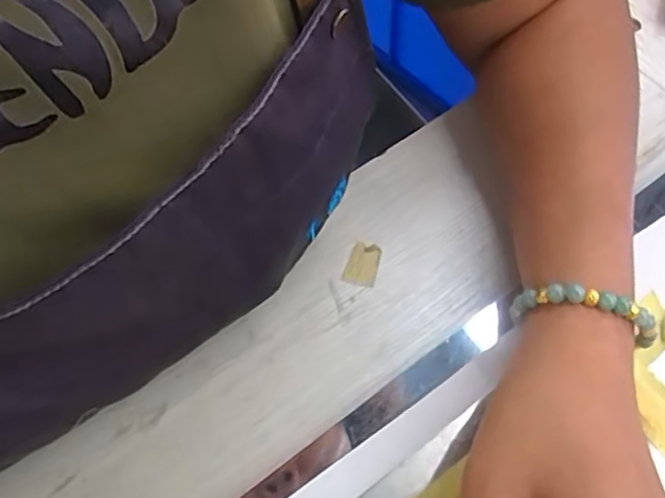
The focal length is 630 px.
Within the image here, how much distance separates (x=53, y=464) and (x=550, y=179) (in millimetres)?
266

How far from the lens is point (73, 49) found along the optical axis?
20.2 centimetres

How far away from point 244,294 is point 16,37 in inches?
5.36

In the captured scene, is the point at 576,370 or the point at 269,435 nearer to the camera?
the point at 576,370

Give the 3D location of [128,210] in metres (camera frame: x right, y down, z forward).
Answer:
(-0.074, -0.014, 0.234)

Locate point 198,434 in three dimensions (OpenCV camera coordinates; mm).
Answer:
(-64, 89, 304)

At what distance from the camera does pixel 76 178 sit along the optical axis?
0.223 m

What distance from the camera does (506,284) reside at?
33.6cm

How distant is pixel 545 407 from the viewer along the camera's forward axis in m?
0.221

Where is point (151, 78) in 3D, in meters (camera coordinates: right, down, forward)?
(-0.062, -0.059, 0.222)

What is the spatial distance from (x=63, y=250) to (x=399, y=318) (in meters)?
0.169

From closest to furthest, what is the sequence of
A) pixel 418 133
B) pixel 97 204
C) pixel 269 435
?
pixel 97 204, pixel 269 435, pixel 418 133

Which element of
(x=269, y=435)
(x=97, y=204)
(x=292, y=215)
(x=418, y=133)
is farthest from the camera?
(x=418, y=133)

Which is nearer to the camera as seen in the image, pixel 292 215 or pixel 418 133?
pixel 292 215

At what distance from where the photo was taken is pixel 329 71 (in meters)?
0.260

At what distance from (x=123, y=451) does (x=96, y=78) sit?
0.585 ft

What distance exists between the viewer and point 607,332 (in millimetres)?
242

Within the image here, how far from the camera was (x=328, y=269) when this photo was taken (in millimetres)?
345

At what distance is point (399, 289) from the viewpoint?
1.105 ft

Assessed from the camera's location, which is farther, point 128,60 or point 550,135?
point 550,135

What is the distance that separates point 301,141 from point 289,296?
0.362 feet

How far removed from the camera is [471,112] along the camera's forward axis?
1.236 ft

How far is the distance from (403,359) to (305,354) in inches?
1.96
